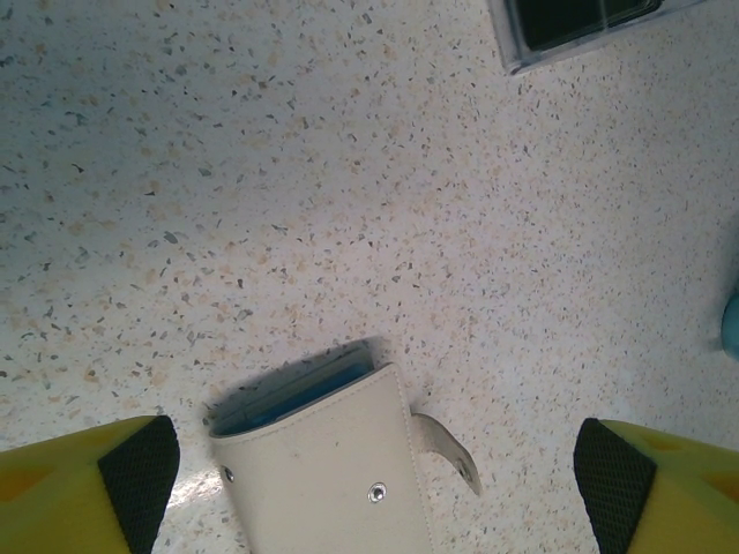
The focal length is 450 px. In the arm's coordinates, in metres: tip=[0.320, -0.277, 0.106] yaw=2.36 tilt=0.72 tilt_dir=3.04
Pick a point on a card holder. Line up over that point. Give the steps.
Card holder: at (325, 479)
Where the gripper would land: (239, 357)
Offset right in the picture ≈ 0.027 m
Offset up in the picture ≈ -0.047 m
Picture right, in the arm's axes = (cos(yaw), sin(yaw)) = (cos(2.36), sin(2.36)) = (-0.710, 0.704)
Picture up, in the arm's axes = (-sin(yaw), cos(yaw)) = (-0.704, -0.710)
Move = offset right × picture right + offset up × picture up = 0.027 × (-0.710, 0.704) + (-0.047) × (-0.704, -0.710) = (0.014, 0.052) m
Goal = tip + move = (0.320, -0.277) + (0.014, 0.052) = (0.334, -0.225) m
Length of the move = √(0.014² + 0.052²) = 0.054 m
Lined up before the move (within 0.02 m)? 0.054 ≥ 0.02, so no
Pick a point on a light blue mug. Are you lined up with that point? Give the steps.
Light blue mug: at (730, 326)
Where the gripper would land: (239, 357)
Offset right in the picture ≈ 0.427 m
Offset up in the picture ≈ -0.024 m, ignoring height (the point only appears above the landing spot because of the viewpoint)
Picture right, in the arm's axes = (cos(yaw), sin(yaw)) = (cos(2.36), sin(2.36)) = (-0.710, 0.704)
Picture up, in the arm's axes = (-sin(yaw), cos(yaw)) = (-0.704, -0.710)
Move = offset right × picture right + offset up × picture up = 0.427 × (-0.710, 0.704) + (-0.024) × (-0.704, -0.710) = (-0.286, 0.318) m
Goal = tip + move = (0.320, -0.277) + (-0.286, 0.318) = (0.034, 0.041) m
Length of the move = √((-0.286)² + 0.318²) = 0.428 m
Lined up (within 0.02 m)? 0.428 ≥ 0.02, so no
